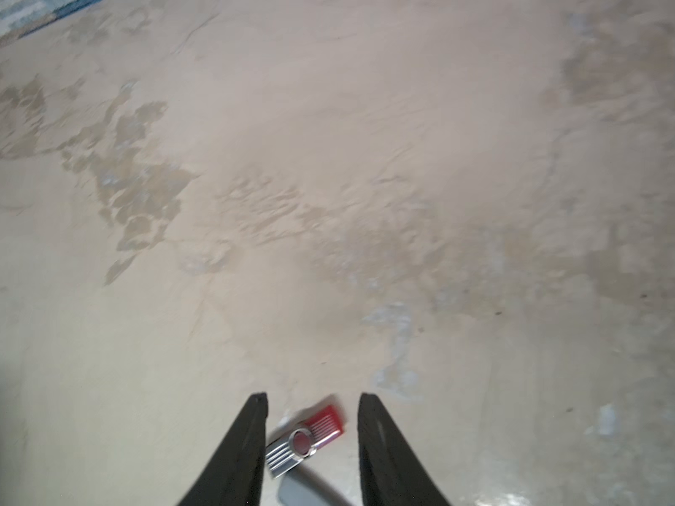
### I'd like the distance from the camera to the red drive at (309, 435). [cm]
18.4

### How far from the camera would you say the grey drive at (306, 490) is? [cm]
18.1

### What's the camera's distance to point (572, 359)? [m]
0.184

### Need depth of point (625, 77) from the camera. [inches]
8.6

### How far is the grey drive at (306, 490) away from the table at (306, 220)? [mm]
172

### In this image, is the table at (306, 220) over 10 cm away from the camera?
Yes

